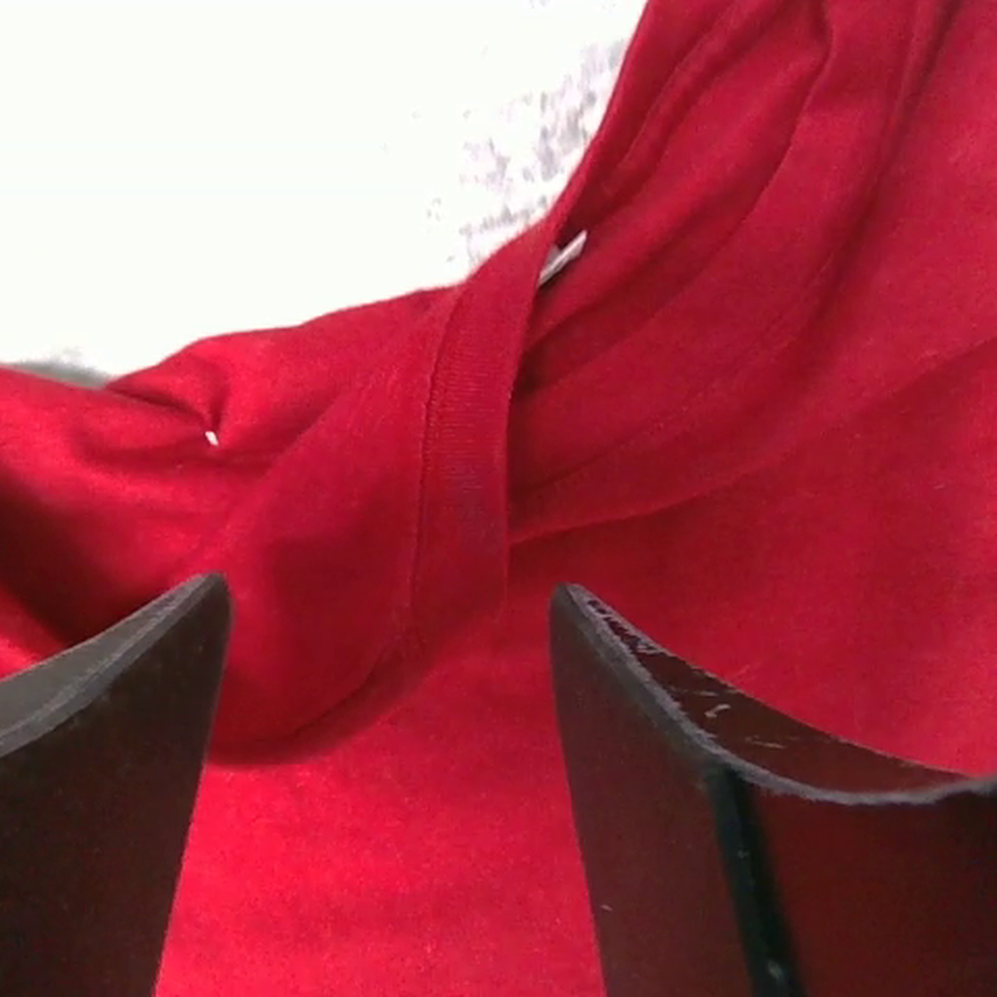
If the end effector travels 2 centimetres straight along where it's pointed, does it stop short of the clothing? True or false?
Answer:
true
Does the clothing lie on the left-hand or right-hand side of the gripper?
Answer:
right
